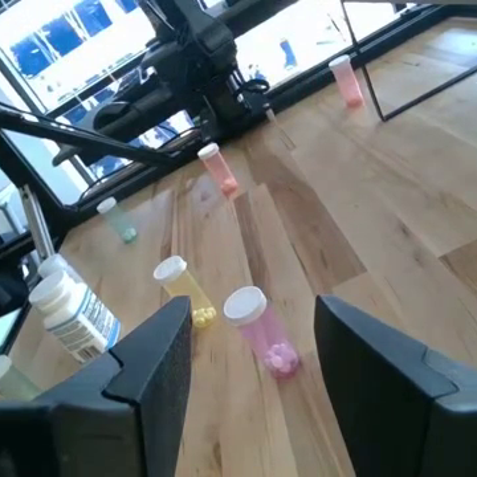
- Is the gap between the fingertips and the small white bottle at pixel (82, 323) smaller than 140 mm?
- nope
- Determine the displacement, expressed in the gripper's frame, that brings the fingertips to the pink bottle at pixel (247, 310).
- 5 mm right, 72 mm down, 126 mm forward
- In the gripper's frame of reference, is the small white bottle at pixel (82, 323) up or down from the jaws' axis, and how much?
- 143 mm down
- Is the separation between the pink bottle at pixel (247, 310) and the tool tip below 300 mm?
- yep
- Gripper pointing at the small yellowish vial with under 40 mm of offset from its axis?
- nope
